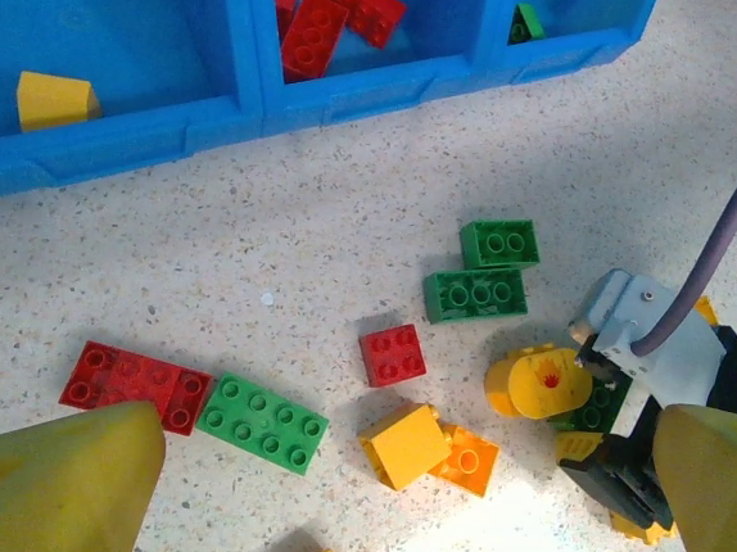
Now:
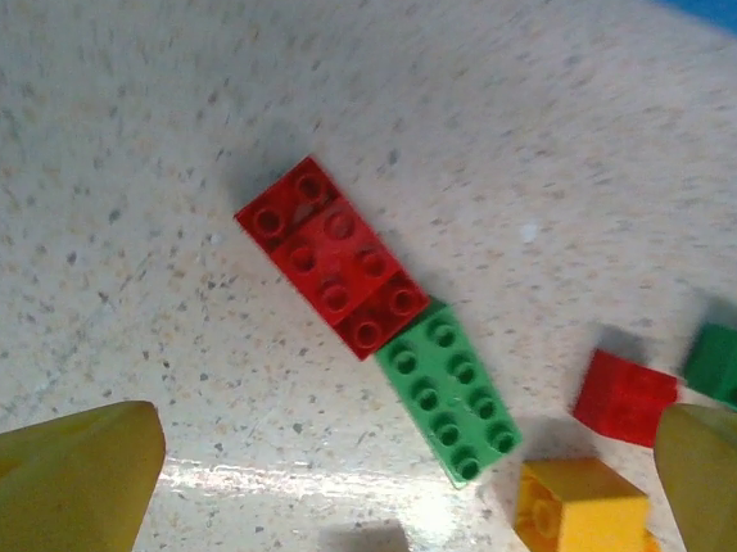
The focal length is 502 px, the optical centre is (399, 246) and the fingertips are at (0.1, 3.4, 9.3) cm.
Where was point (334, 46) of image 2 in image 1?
[78, 271]
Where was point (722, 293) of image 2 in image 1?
[424, 255]
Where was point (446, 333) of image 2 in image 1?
[233, 387]
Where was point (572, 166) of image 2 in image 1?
[271, 246]
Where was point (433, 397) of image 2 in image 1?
[247, 428]
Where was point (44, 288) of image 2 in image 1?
out of view
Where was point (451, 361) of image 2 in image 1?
[247, 401]
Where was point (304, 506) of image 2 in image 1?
out of view
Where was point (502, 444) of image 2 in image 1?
[313, 430]
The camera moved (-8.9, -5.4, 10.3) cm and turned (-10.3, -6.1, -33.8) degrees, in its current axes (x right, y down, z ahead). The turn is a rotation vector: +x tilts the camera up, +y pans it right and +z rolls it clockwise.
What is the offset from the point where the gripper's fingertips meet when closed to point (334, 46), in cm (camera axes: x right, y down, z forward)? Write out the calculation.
Same point in image 1: (78, 271)
Lens distortion: small
With the camera's turn undone = (78, 271) rotated by (10.3, 6.1, 33.8) degrees = (200, 21)
Parallax in x = 200 - 334 = -134 px
Pixels from centre = 200 - 399 = -199 px
Depth = (focal length * move right - pixels from centre * move ahead) / parallax = (502 * (-8.9) - (-199) * 10.3) / (-134) = (-4467.8 - (-2049.7)) / (-134) = -2418.1 / (-134) = 18.0 cm
Right of the camera = (x - centre x) * depth / focal length = (334 - 399) * 18.0 / 502 = -2.3 cm
Down from the camera = (y - centre y) * depth / focal length = (46 - 246) * 18.0 / 502 = -7.2 cm
Offset = (right, down, depth) - fingertips = (-2.3, -7.2, 18.0) - (0.1, 3.4, 9.3) = (-2.4, -10.6, 8.7) cm
Between the fingers? no
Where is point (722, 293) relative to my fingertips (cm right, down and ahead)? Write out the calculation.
Same point in image 1: (424, 255)
Lens distortion: small
With the camera's turn undone = (424, 255) rotated by (10.3, 6.1, 33.8) degrees = (492, 197)
Parallax in x = 492 - 722 = -230 px
Pixels from centre = 492 - 399 = 93 px
Depth = (focal length * move right - pixels from centre * move ahead) / parallax = (502 * (-8.9) - 93 * 10.3) / (-230) = (-4467.8 - 957.9) / (-230) = -5425.7 / (-230) = 23.6 cm
Right of the camera ~ 15.4 cm
Down from the camera ~ 2.2 cm
Offset = (right, down, depth) - fingertips = (15.4, 2.2, 23.6) - (0.1, 3.4, 9.3) = (15.3, -1.2, 14.3) cm
Between the fingers? no
